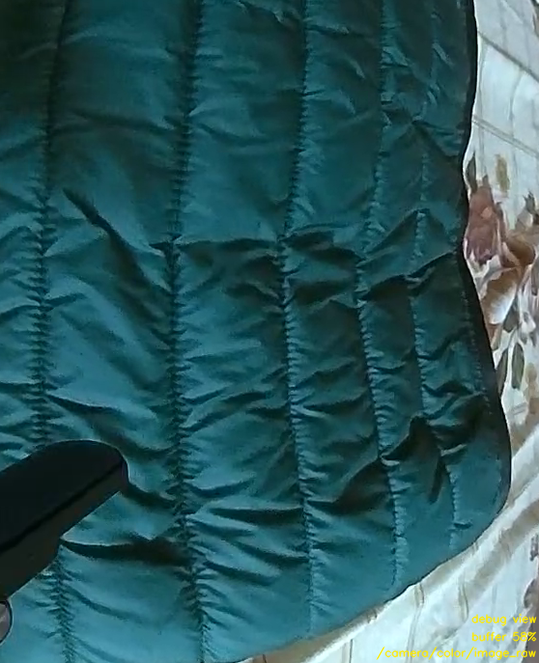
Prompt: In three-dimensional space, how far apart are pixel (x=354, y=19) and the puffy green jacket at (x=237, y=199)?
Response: 0.089 m

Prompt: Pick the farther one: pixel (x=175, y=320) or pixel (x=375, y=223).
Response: Pixel (x=375, y=223)

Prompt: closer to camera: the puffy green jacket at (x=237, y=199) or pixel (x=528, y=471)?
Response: The puffy green jacket at (x=237, y=199)

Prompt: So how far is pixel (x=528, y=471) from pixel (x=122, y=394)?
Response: 0.600 m

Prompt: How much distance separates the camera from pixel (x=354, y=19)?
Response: 0.206 m

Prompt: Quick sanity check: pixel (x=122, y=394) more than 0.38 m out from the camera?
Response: Nope

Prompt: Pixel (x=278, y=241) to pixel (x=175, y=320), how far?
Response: 0.047 m

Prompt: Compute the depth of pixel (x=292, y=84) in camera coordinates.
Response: 0.193 m

